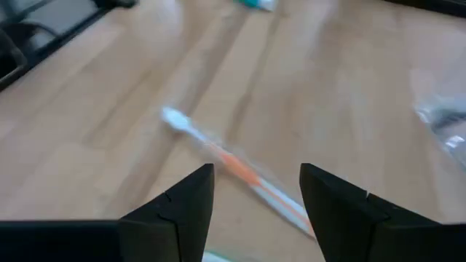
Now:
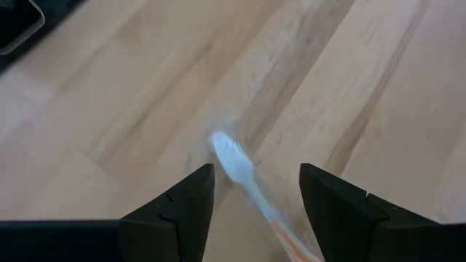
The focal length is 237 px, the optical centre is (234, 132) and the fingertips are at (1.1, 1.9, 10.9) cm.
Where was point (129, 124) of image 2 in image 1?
[102, 118]
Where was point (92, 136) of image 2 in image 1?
[75, 130]
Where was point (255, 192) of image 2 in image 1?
[194, 132]
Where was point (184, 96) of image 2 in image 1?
[139, 97]
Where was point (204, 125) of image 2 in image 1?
[156, 109]
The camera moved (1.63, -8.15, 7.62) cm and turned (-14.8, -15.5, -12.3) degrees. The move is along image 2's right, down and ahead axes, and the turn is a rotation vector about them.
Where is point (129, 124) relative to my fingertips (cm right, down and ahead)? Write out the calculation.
In image 1: (102, 118)
Lens distortion: small
Corrected for the turn = (102, 118) rotated by (14.8, 15.5, 12.3) degrees = (183, 38)
Shift in y = 38 - 124 = -86 px
Pixels from centre = 38 - 132 = -94 px
Depth = (focal length · move down - pixels from centre · move ahead) / shift = (237 · (-8.15) - (-94) · 7.62) / (-86) = (-1931.55 - (-716.28)) / (-86) = -1215.27 / (-86) = 14.1 cm
Right of the camera = (x - centre x) · depth / focal length = (129 - 234) · 14.1 / 237 = -6.2 cm
Down from the camera = (y - centre y) · depth / focal length = (124 - 132) · 14.1 / 237 = -0.5 cm
Offset = (right, down, depth) - fingertips = (-6.2, -0.5, 14.1) - (1.1, 1.9, 10.9) = (-7.3, -2.4, 3.2) cm
If I closed now, would that point be between the fingertips? no
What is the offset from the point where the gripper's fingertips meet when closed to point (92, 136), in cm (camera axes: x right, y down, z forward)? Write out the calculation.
In image 1: (75, 130)
Lens distortion: small
Corrected for the turn = (75, 130) rotated by (14.8, 15.5, 12.3) degrees = (160, 46)
Shift in y = 46 - 136 = -90 px
Pixels from centre = 46 - 132 = -86 px
Depth = (focal length · move down - pixels from centre · move ahead) / shift = (237 · (-8.15) - (-86) · 7.62) / (-90) = (-1931.55 - (-655.32)) / (-90) = -1276.23 / (-90) = 14.2 cm
Right of the camera = (x - centre x) · depth / focal length = (92 - 234) · 14.2 / 237 = -8.5 cm
Down from the camera = (y - centre y) · depth / focal length = (136 - 132) · 14.2 / 237 = 0.2 cm
Offset = (right, down, depth) - fingertips = (-8.5, 0.2, 14.2) - (1.1, 1.9, 10.9) = (-9.6, -1.7, 3.3) cm
If I closed now, would that point be between the fingertips? no
